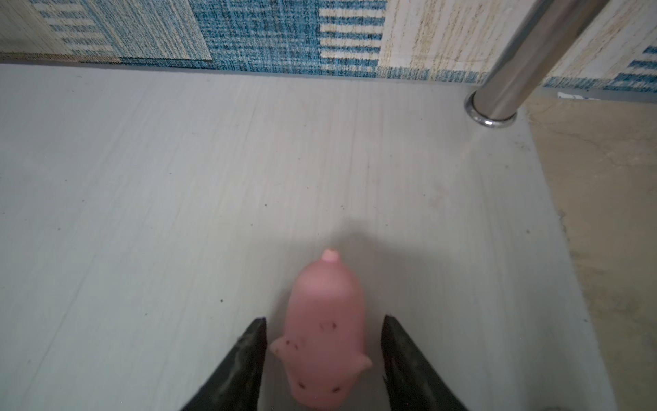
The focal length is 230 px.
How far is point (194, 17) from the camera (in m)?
0.26
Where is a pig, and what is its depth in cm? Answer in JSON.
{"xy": [325, 331], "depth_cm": 7.8}
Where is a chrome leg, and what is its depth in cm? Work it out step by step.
Pixel: (515, 71)
Edges: (514, 38), (551, 68)
Span in the image = √((551 - 514)² + (68 - 38)²) = 48 px
Real span ≈ 2.3 cm
Distance = focal length · real span / span in the image = 230 · 2.3 / 48 = 11.0 cm
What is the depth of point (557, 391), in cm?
8.9
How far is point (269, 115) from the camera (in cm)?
15.3
